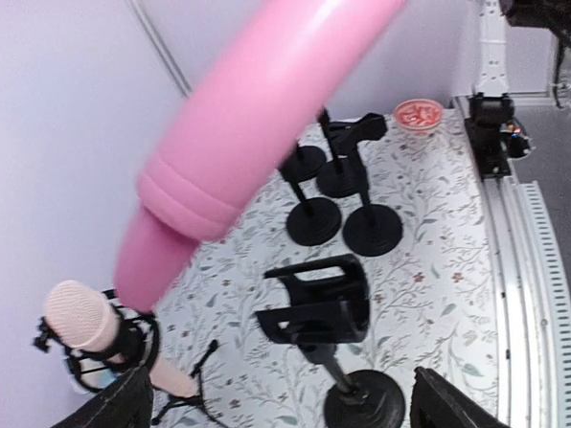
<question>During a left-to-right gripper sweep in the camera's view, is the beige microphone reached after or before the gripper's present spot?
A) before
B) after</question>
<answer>A</answer>
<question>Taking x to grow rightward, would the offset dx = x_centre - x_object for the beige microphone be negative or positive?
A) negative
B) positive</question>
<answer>B</answer>
